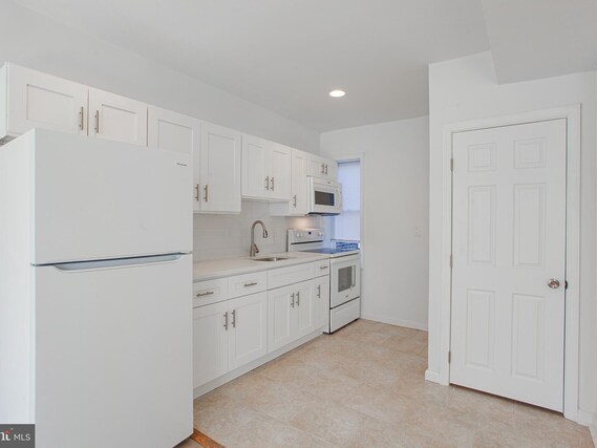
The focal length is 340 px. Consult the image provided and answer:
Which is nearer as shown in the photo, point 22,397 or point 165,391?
point 22,397

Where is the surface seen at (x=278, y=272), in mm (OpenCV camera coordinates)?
(-181, 438, 3099)

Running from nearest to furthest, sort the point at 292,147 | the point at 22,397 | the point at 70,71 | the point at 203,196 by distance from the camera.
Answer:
the point at 22,397 → the point at 70,71 → the point at 203,196 → the point at 292,147

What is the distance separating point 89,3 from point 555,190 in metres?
3.12

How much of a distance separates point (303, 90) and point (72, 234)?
8.10ft

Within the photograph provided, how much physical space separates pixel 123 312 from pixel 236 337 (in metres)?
1.20

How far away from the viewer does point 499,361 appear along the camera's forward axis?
246 cm

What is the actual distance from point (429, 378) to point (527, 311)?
2.97 ft

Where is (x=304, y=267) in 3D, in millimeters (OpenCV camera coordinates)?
(64, 434, 3451)

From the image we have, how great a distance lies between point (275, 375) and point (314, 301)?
36.9 inches

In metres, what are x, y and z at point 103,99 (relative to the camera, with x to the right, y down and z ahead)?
(-1.22, -0.78, 2.13)

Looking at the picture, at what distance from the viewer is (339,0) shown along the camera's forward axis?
1.95 meters

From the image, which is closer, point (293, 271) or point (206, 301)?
point (206, 301)

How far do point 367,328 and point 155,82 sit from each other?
336cm

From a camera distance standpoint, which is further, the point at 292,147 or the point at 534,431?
the point at 292,147

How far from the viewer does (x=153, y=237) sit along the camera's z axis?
178cm

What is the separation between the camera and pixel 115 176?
163 centimetres

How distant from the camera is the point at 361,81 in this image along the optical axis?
3057 mm

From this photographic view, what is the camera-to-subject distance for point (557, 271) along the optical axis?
2.26 meters

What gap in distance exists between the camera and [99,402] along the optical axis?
5.12ft

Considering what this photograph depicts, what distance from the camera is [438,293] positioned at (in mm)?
2705

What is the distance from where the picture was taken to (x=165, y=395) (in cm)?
183

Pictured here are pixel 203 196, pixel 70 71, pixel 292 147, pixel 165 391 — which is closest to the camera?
pixel 165 391
